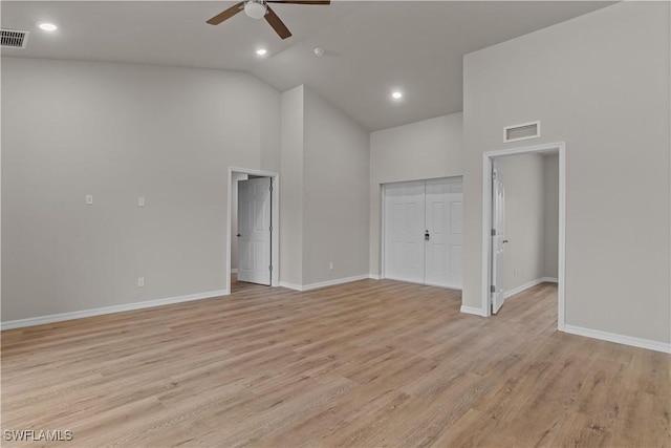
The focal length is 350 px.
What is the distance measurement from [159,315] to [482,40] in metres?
5.44

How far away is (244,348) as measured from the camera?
11.2ft

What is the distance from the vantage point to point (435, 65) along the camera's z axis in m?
5.10

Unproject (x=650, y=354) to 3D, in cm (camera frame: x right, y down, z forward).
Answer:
(299, 124, 331)

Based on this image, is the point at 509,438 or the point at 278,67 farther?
the point at 278,67

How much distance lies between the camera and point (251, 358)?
319 centimetres

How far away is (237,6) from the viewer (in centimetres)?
325

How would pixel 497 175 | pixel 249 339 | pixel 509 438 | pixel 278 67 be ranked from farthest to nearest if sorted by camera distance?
1. pixel 278 67
2. pixel 497 175
3. pixel 249 339
4. pixel 509 438

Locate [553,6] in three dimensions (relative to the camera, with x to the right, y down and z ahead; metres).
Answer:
(2.32, -2.31, 3.71)

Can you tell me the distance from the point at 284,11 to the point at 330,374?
392cm

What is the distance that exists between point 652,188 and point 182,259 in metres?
5.83

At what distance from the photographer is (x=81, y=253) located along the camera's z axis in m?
4.47

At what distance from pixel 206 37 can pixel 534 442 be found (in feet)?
16.8

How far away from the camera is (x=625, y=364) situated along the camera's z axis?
3.07 metres

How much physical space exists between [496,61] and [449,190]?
2601 millimetres

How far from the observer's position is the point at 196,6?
3646mm

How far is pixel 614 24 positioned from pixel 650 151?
1.38 metres

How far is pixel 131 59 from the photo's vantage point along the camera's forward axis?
4.69 metres

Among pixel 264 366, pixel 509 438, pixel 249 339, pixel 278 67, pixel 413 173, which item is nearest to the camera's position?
pixel 509 438

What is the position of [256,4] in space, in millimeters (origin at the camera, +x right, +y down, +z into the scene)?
(-729, -2018, 3209)

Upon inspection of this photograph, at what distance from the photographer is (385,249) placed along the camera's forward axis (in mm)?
7551

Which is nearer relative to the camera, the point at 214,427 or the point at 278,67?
the point at 214,427

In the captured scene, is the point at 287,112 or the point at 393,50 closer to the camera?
the point at 393,50
